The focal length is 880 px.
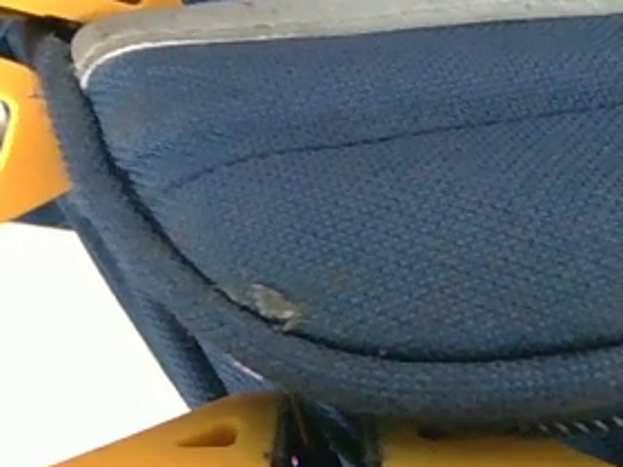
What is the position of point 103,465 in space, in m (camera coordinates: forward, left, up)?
(0.077, 0.017, -0.019)

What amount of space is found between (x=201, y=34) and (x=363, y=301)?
3.8 centimetres

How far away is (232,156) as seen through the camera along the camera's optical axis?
0.081m

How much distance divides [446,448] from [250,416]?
0.73 inches

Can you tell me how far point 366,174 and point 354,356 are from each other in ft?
0.058

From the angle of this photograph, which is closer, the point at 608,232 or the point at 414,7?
the point at 608,232

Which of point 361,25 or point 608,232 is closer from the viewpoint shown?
point 608,232

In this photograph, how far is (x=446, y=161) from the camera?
0.264 feet

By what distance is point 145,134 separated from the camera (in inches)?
3.28

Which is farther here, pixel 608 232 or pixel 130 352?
pixel 130 352

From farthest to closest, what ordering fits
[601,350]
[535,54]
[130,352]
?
[130,352], [535,54], [601,350]

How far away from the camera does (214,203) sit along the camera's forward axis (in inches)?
3.09

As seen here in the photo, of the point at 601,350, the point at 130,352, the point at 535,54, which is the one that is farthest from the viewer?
the point at 130,352

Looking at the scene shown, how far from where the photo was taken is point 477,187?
0.078 m

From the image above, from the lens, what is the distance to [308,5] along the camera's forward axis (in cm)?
9.8

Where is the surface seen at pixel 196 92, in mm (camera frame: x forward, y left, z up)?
(86, 11, 14)

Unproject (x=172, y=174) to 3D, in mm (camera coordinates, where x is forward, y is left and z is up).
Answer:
(81, 13, 6)

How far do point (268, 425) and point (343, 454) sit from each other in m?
0.010

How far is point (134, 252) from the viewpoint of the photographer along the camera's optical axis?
79mm

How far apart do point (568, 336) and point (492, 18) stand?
0.140 feet

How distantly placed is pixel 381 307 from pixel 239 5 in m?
0.043

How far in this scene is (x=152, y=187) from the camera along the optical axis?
81 mm

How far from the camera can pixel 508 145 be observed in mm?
81
